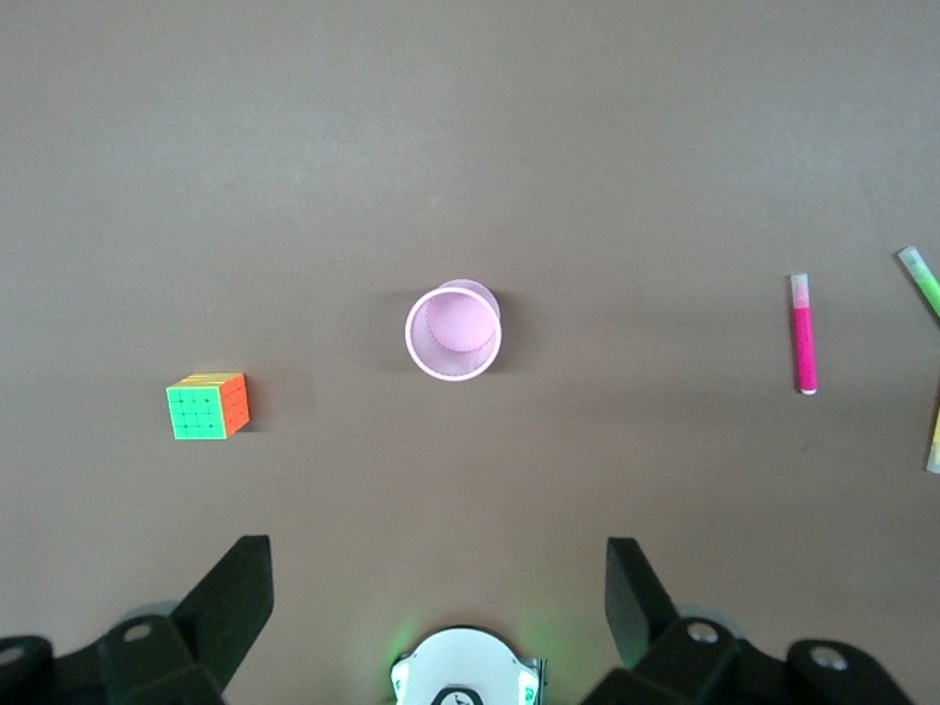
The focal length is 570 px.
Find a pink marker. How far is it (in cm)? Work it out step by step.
Location: (801, 279)
Endpoints: (798, 275), (808, 394)
Apparent size = sqrt((808 - 798)^2 + (394 - 275)^2) = 119 px
Physical size ≈ 12.8 cm
Depth = focal length * physical size / apparent size = 570 * 12.8 / 119 = 61.3 cm
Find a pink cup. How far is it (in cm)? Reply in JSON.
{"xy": [451, 326], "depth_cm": 62.0}
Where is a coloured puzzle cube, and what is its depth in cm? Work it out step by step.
Location: (207, 403)
Endpoints: (207, 373), (207, 438)
Apparent size = 438 - 373 = 65 px
Physical size ≈ 7.3 cm
Depth = focal length * physical size / apparent size = 570 * 7.3 / 65 = 64.0 cm
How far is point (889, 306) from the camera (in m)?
0.594
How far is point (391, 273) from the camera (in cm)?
62.3
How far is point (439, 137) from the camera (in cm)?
58.7
